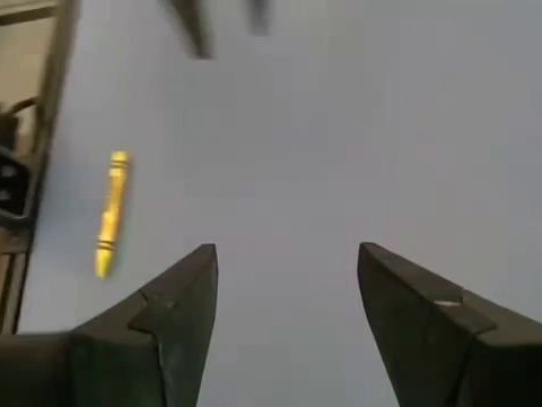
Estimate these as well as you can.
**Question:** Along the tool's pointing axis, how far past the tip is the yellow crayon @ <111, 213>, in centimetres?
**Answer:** 14.0

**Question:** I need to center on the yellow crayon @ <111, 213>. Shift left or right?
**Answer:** left

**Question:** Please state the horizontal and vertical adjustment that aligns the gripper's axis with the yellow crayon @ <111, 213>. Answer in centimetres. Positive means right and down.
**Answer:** -11.0, 4.2

